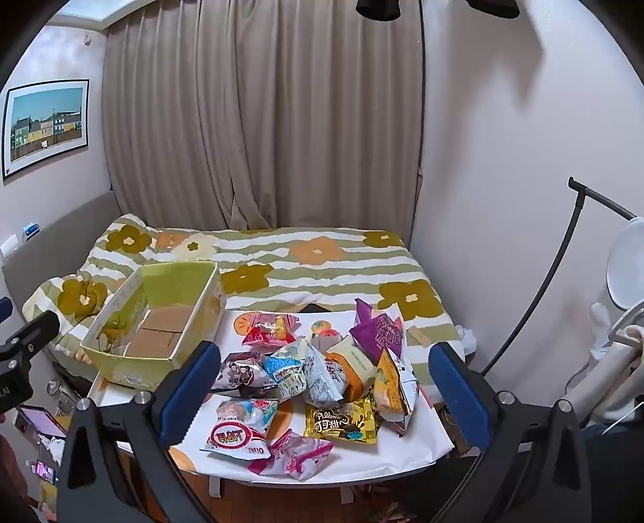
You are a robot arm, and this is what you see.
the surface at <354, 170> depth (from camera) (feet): 5
